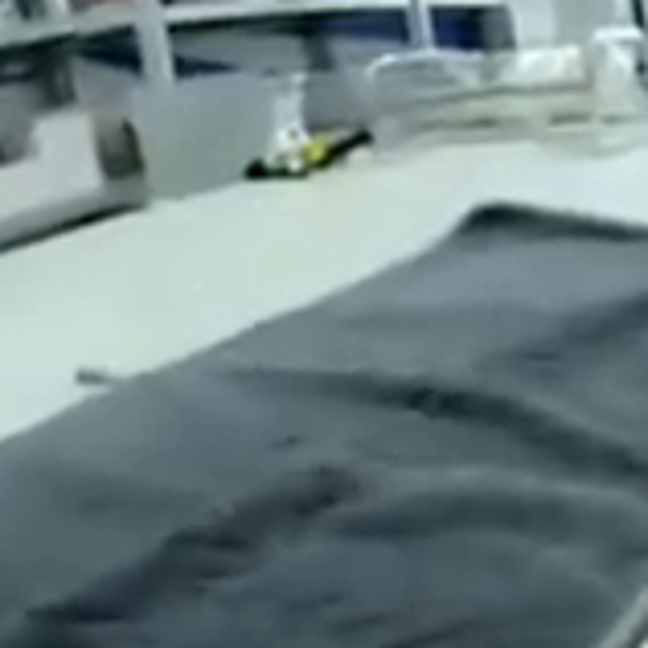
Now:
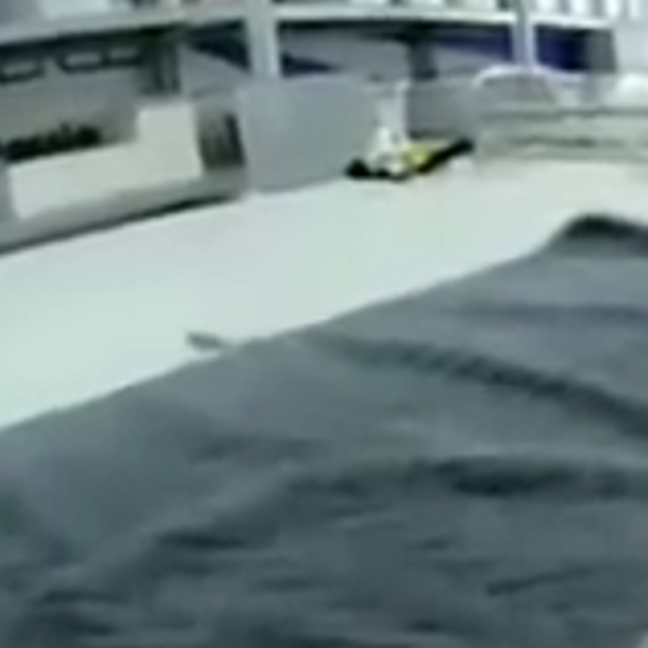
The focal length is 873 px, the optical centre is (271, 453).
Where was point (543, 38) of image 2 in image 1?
[438, 20]
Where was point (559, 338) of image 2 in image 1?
[464, 344]
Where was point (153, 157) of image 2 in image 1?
[53, 173]
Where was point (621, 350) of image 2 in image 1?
[528, 351]
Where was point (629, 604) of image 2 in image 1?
out of view
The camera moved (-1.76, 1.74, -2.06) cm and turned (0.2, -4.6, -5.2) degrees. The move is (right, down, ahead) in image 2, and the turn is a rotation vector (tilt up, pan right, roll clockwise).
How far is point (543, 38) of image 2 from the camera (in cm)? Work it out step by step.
In image 1: (438, 20)
Lens distortion: too large to triangulate
Estimated depth ~ 412.2 cm
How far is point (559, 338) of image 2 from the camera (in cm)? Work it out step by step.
In image 1: (464, 344)
Lens distortion: too large to triangulate
Estimated depth ~ 45.5 cm
